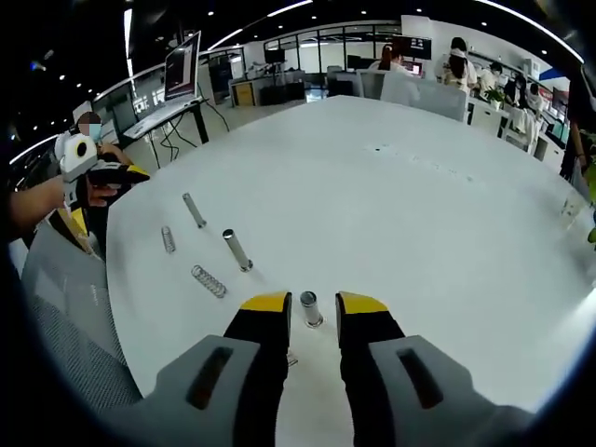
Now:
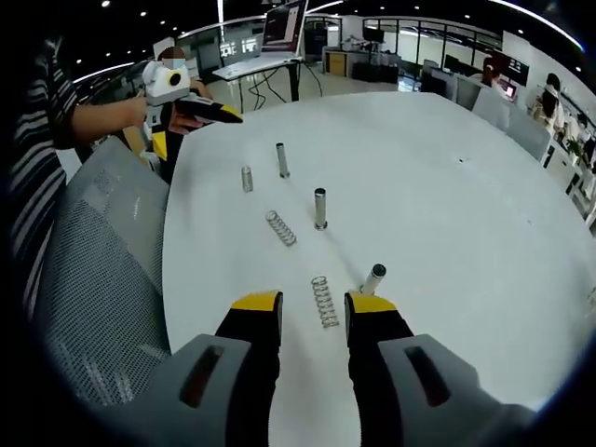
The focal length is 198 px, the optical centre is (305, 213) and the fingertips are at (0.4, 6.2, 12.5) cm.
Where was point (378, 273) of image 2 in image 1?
[308, 301]
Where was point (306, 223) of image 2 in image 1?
[232, 269]
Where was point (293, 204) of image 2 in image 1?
[215, 252]
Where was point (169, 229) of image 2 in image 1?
[116, 308]
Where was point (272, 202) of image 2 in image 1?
[195, 257]
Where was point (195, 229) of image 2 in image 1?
[138, 303]
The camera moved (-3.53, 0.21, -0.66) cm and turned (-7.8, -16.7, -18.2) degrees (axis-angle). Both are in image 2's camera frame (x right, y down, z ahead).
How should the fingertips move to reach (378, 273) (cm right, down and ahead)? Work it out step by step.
In image 1: (308, 301)
Lens distortion: too large to triangulate
Estimated depth ≈ 14.7 cm
Right of the camera ≈ 5.9 cm
Down from the camera ≈ 4.8 cm
From the fingertips = (right, down, depth) − fingertips = (5.9, 4.8, 14.7) − (0.4, 6.2, 12.5) = (5.5, -1.4, 2.2) cm
Between the fingers? no
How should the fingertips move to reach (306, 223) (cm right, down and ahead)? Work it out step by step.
In image 1: (232, 269)
Lens distortion: too large to triangulate
Estimated depth ≈ 25.4 cm
Right of the camera = (x − centre x) × depth ÷ focal length = (306 − 305) × 25.4 ÷ 198 = 0.1 cm
Down from the camera = (y − centre y) × depth ÷ focal length = (223 − 213) × 25.4 ÷ 198 = 1.3 cm
From the fingertips = (right, down, depth) − fingertips = (0.1, 1.3, 25.4) − (0.4, 6.2, 12.5) = (-0.3, -4.9, 12.9) cm
Between the fingers? no
